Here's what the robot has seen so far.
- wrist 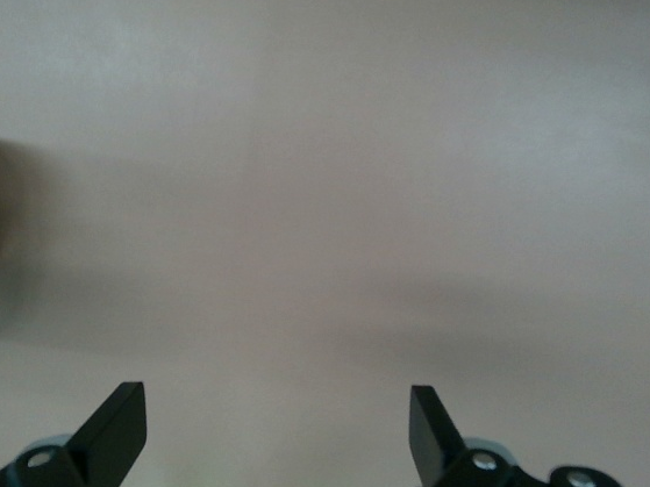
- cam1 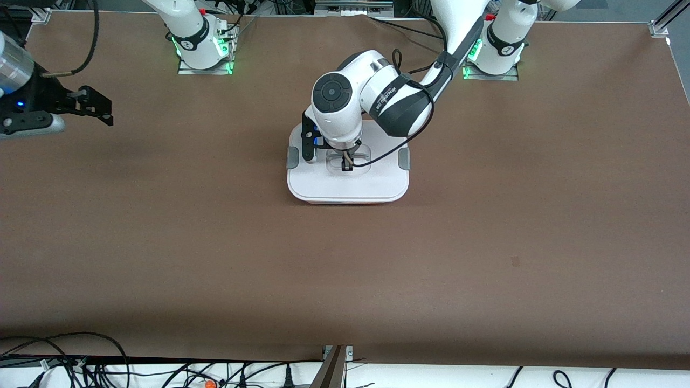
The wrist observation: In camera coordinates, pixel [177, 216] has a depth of 56.3 cm.
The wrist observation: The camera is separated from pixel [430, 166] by 56.9 cm.
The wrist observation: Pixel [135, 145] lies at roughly 54.2 cm from the camera.
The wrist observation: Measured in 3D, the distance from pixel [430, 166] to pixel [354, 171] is 9.7 cm.
